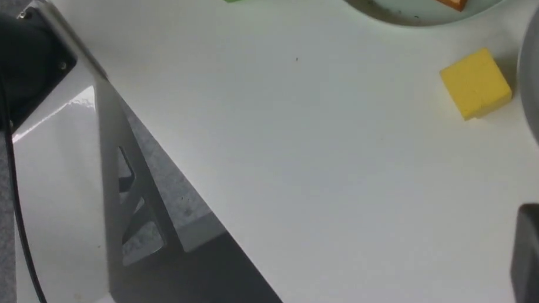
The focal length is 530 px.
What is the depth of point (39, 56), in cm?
47.1
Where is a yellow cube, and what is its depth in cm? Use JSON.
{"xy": [474, 80], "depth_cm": 35.0}
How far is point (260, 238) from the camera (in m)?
0.415
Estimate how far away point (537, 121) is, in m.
0.357
